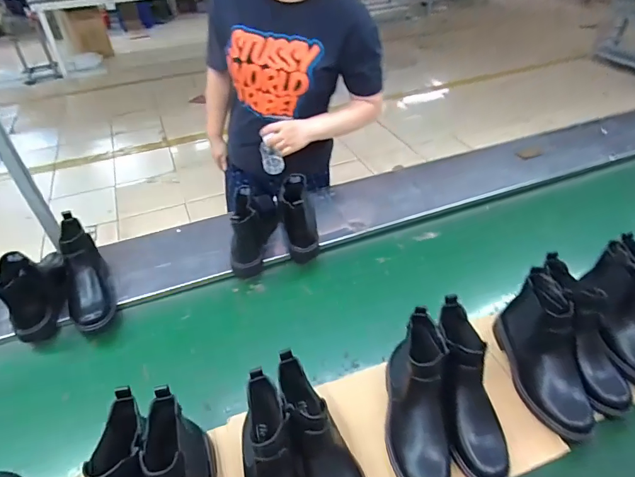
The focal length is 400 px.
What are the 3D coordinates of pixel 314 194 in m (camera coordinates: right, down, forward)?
(-0.009, -0.131, 1.184)

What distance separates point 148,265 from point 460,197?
0.918 metres

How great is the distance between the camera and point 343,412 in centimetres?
73.5

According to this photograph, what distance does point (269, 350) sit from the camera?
2.759ft

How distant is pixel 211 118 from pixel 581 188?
1107 millimetres

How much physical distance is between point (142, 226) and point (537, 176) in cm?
228.0

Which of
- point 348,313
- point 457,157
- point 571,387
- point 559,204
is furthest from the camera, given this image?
point 457,157

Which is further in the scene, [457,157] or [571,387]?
[457,157]

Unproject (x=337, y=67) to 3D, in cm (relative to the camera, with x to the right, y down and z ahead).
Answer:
(5.7, -48.7, 115.6)

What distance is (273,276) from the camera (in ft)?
3.229

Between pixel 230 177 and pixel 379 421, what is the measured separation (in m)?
1.006

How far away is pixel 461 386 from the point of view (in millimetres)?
667

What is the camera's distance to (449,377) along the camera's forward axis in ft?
2.162

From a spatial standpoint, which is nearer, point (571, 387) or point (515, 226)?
point (571, 387)

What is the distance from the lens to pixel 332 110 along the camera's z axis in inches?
48.03

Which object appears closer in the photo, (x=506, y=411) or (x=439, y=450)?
(x=439, y=450)

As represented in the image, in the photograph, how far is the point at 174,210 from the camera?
107.47 inches

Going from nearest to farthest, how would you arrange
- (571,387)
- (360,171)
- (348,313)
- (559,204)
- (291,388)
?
(291,388) → (571,387) → (348,313) → (559,204) → (360,171)

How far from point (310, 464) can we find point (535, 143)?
1.216 metres

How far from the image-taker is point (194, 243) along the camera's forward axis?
3.541 ft

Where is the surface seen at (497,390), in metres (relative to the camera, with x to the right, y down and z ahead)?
(0.331, 0.280, 0.745)

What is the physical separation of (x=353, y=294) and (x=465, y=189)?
0.587m

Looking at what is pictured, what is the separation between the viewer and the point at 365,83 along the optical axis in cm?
117.1
